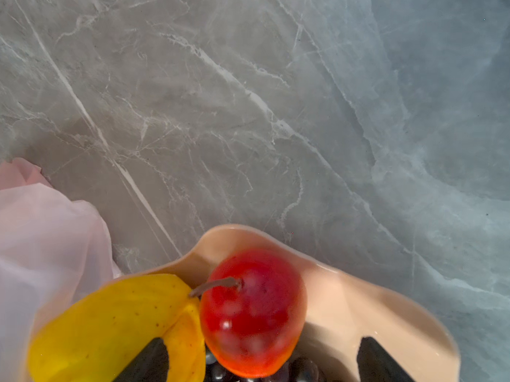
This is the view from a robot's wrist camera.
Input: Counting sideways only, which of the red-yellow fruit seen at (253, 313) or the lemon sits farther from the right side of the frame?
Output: the lemon
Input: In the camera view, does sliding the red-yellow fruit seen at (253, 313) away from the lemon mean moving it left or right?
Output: right
